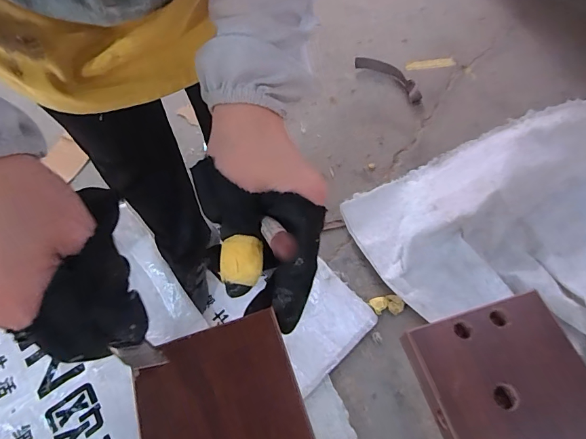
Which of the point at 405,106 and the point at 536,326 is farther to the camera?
the point at 405,106

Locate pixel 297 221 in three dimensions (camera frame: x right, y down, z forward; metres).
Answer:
(0.003, 0.001, 0.227)

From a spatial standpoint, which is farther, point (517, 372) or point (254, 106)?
point (254, 106)

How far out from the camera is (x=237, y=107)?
9.48 inches

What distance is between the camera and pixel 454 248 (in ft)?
2.864

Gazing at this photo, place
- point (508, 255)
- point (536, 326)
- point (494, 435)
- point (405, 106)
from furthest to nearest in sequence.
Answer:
1. point (405, 106)
2. point (508, 255)
3. point (536, 326)
4. point (494, 435)

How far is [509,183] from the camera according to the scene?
866 millimetres

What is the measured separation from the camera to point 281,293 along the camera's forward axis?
0.233 meters

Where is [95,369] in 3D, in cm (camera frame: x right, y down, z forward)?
(-37.7, 28.8, 74.2)

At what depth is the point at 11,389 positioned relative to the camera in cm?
72.5

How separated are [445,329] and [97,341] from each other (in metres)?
0.189

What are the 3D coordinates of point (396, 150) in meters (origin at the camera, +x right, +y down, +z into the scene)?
(0.286, -0.192, 1.072)

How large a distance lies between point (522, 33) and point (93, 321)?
5.100 ft

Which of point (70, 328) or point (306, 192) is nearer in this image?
point (70, 328)

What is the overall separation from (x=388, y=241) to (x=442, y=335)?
2.385 feet

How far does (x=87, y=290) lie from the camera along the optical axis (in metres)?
0.201

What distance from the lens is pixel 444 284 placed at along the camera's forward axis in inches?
34.21

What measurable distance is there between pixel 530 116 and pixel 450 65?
0.370m

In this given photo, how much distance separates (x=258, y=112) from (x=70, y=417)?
2.412 ft

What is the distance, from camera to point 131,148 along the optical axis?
1.611ft

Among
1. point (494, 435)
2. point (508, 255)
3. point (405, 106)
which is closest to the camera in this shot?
point (494, 435)

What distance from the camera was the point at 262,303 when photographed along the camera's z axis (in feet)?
0.800

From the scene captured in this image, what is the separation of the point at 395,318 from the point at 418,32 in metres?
0.992
